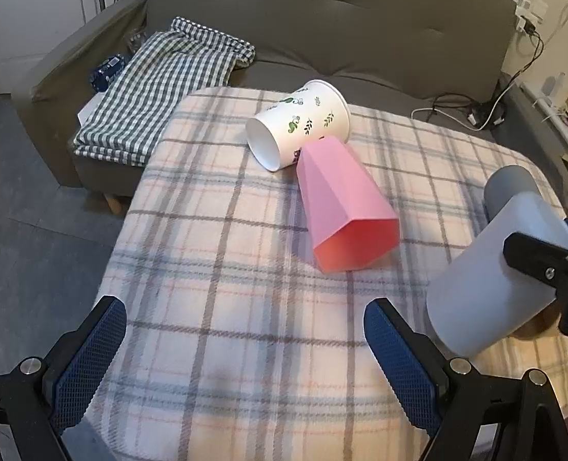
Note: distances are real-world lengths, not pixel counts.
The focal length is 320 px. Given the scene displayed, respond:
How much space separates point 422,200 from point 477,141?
21.3 cm

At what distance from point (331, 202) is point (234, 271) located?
0.09 meters

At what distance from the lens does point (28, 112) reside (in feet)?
1.54

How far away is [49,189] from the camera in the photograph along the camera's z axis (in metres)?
0.83

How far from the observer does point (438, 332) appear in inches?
7.43

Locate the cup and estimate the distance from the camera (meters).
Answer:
(497, 273), 0.147 meters

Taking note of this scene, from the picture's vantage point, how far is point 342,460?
0.16 m

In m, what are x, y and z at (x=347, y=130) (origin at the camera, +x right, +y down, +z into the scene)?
(0.061, -0.093, 0.283)

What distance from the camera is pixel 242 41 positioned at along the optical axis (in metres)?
0.79

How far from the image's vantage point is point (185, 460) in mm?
144

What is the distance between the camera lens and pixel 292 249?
0.24 m

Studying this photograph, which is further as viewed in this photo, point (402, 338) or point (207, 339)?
point (207, 339)

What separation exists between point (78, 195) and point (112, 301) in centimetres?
95.3

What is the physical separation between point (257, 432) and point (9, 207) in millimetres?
1105

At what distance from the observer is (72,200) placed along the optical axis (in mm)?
823

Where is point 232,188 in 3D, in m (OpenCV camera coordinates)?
(-0.044, -0.036, 0.270)

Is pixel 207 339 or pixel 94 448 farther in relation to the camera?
pixel 94 448

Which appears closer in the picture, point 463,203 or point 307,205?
point 307,205
